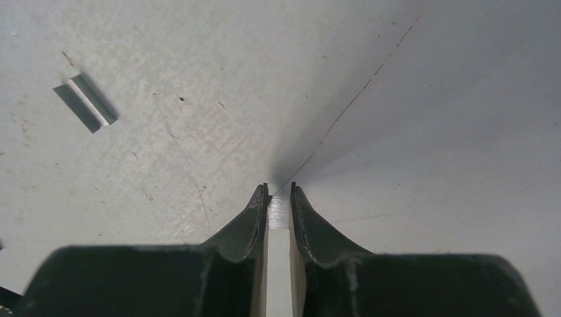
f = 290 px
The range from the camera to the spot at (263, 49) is 12.0 cm.
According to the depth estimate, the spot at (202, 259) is 3.5 cm from the camera.
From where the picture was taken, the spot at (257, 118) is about 13.8 cm away.
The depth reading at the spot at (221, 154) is 15.2 cm.
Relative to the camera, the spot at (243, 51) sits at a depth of 12.2 cm.
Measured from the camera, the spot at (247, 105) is 13.5 cm away.
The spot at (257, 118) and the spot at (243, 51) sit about 3.2 cm from each other.
